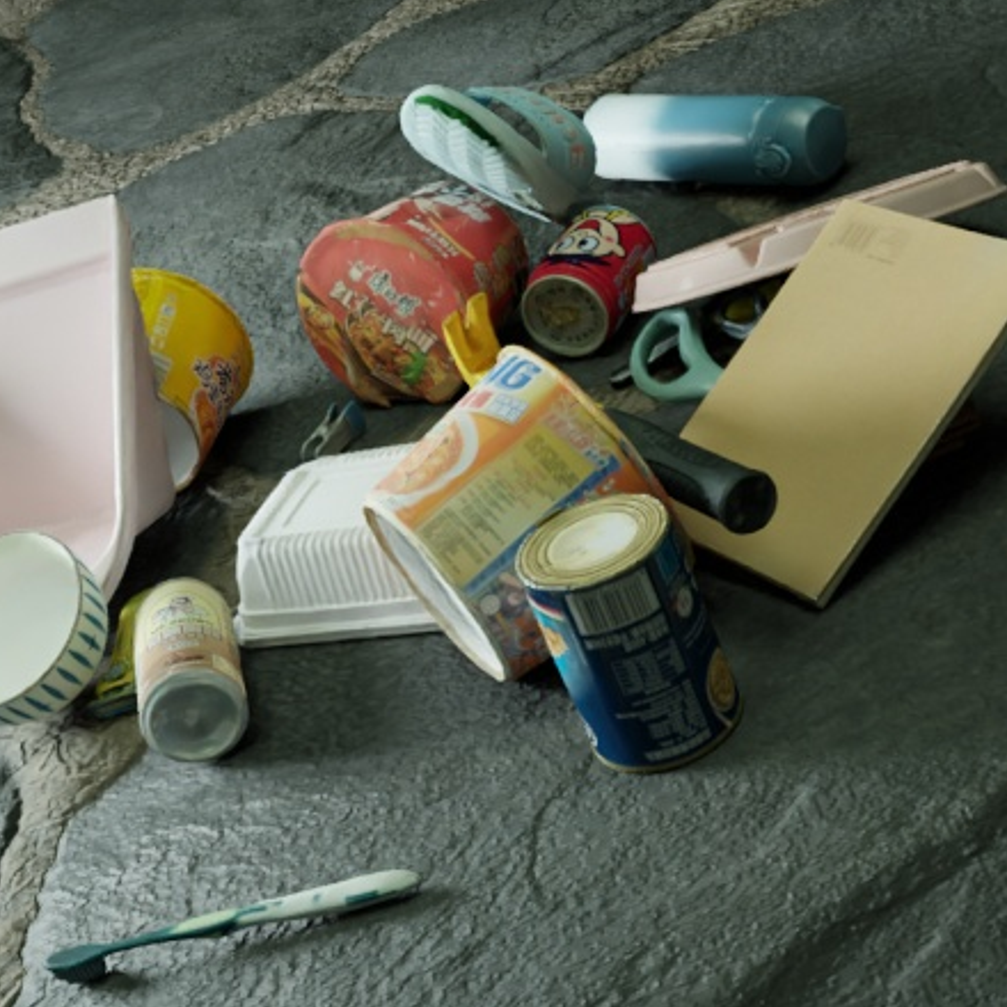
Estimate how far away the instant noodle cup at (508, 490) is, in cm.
107.3
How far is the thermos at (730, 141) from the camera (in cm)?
150.8
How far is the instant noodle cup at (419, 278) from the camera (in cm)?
141.4
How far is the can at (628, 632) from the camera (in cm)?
97.3
